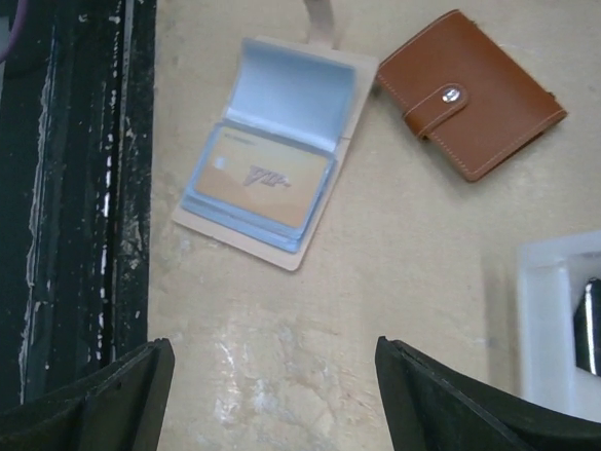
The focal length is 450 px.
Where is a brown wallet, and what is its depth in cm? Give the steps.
Location: (476, 107)
Edges: (416, 135), (510, 59)
Span in pixels = √((510 - 416)² + (135 - 59)²) = 121 px
Physical span ≈ 7.8 cm
Depth = focal length · physical span / span in pixels = 450 · 7.8 / 121 = 29.0 cm
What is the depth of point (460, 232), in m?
0.292
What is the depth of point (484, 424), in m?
0.073
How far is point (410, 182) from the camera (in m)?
0.305
